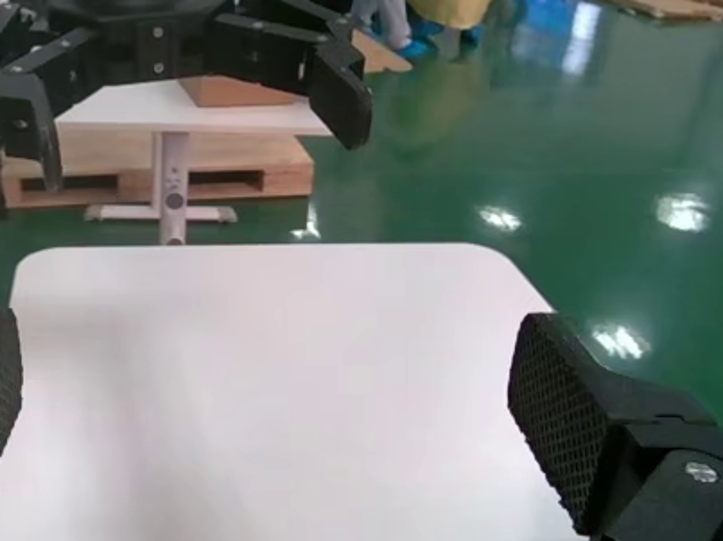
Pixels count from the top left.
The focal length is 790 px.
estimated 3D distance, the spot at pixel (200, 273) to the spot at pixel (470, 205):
1872 millimetres
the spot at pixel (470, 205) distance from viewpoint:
2648 millimetres
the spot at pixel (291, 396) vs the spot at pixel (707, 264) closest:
the spot at pixel (291, 396)
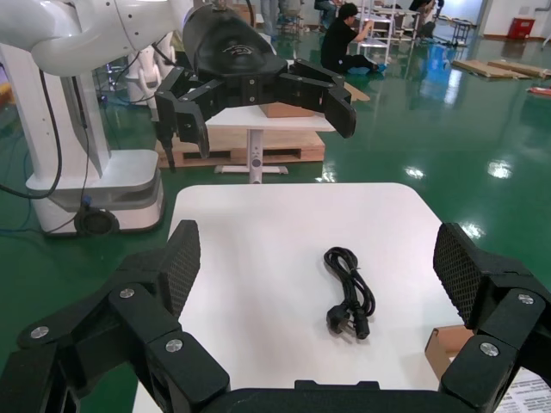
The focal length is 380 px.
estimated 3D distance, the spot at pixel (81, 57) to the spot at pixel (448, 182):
2137 millimetres
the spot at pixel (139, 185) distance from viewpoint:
1669 millimetres
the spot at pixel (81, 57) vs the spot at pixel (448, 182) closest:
the spot at pixel (81, 57)
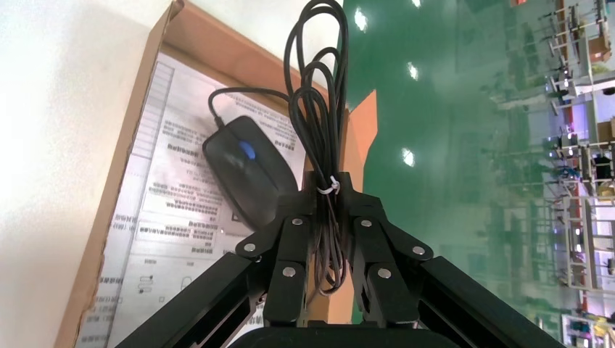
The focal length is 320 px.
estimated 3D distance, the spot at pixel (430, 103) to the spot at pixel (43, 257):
2149 millimetres
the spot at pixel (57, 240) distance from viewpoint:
196 millimetres
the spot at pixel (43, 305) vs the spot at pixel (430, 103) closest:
the spot at pixel (43, 305)
